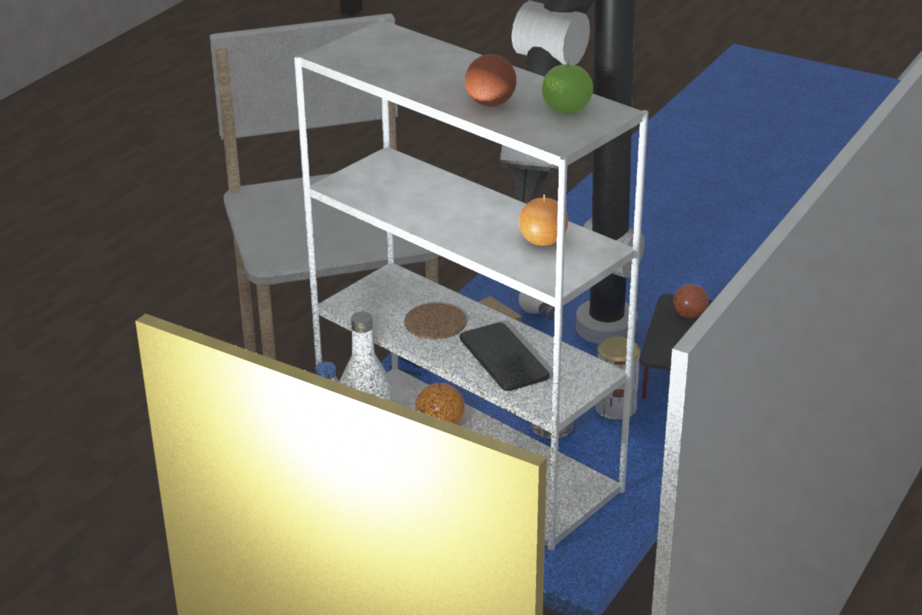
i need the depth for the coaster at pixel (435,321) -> 2.36 m
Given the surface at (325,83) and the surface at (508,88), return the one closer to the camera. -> The surface at (508,88)
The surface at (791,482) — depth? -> 2.50 m
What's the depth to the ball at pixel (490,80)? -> 2.00 m
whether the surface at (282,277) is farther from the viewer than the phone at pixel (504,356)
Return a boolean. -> True
